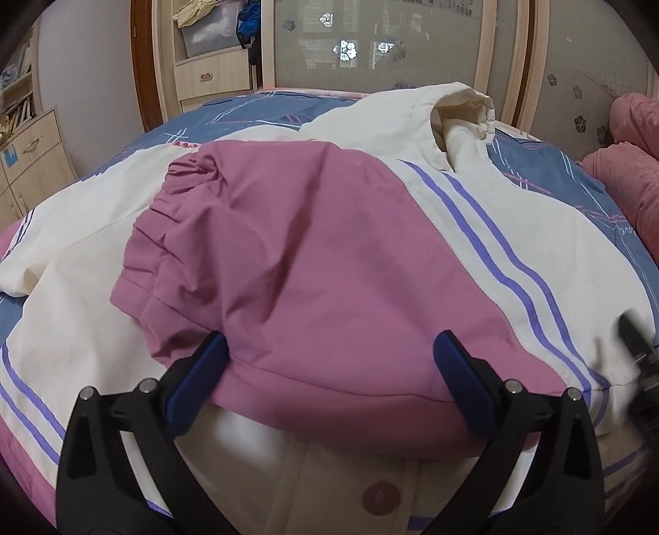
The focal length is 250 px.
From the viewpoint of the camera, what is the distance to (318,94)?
2.316 ft

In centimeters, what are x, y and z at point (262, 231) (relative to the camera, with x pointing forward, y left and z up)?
(11.2, 3.0, 1.4)

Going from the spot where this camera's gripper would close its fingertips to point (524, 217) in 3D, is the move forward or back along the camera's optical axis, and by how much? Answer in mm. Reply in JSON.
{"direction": "forward", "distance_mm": 52}

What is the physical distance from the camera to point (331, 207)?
0.422ft

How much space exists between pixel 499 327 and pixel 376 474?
0.09 metres

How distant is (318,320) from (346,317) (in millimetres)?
12

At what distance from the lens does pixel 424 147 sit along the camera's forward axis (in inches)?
7.96

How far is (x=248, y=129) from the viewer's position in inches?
8.25

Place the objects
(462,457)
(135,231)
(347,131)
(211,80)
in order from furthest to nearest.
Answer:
(211,80) > (347,131) > (135,231) > (462,457)

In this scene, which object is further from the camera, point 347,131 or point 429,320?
point 347,131

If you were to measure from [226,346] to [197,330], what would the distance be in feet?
0.05

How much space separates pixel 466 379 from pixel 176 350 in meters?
0.12

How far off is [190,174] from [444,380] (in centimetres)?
16.3

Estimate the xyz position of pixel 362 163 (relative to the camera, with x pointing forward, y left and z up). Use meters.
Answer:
(0.147, -0.020, 0.061)

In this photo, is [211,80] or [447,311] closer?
[447,311]

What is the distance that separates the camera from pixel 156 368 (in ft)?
0.27

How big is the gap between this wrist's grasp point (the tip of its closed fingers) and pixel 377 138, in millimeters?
170

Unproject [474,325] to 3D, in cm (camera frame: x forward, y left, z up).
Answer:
(10.0, -6.6, -2.9)

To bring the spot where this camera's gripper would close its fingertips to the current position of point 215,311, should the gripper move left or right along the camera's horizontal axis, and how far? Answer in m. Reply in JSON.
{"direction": "left", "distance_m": 0.048}

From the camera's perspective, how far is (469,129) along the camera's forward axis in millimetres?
315

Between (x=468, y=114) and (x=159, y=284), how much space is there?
0.50 metres

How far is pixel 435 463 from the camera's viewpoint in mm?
75

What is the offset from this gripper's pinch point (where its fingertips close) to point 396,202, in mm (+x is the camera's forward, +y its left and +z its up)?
(6, -38, 68)

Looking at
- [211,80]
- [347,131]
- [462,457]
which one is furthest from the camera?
[211,80]

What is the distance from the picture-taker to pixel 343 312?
0.341 feet

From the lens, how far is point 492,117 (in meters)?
0.34

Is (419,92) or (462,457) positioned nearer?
(462,457)
